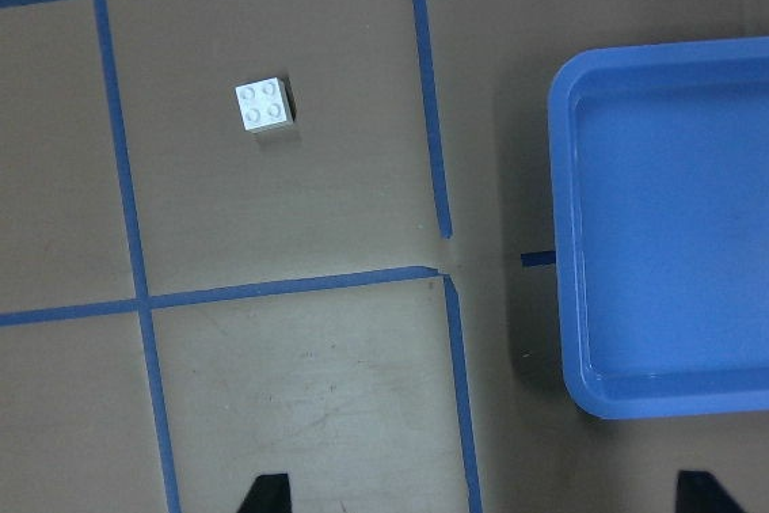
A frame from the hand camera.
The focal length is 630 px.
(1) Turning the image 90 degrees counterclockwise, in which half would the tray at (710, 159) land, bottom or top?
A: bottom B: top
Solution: B
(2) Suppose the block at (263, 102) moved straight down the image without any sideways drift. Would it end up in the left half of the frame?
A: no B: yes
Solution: B
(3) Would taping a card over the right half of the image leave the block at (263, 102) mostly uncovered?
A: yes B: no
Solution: A
